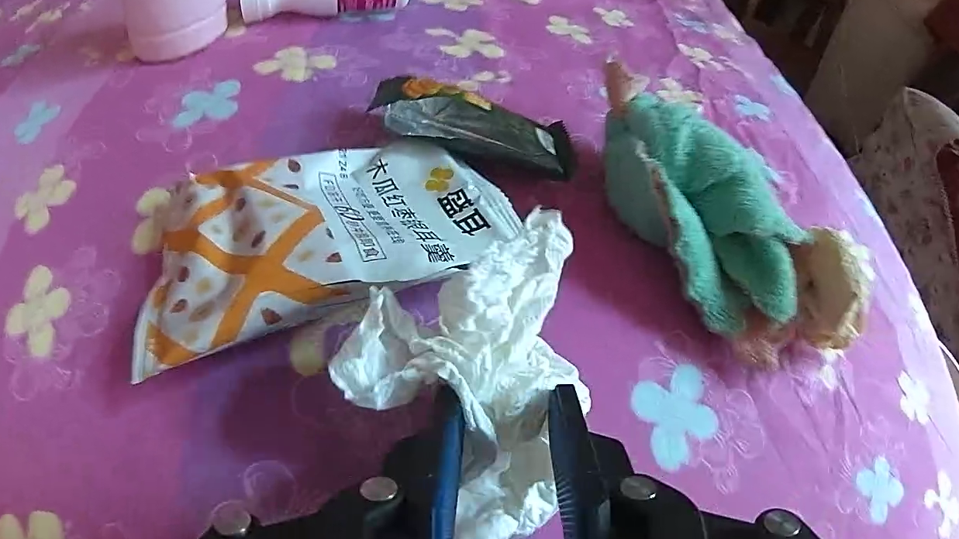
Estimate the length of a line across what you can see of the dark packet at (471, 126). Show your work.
True span ≈ 9.3 cm
Edges: (375, 93), (576, 162)
Span in the image = √((576 - 375)² + (162 - 93)²) = 213 px
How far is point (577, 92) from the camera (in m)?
0.265
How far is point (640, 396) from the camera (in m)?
0.161
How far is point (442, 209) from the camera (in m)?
0.169
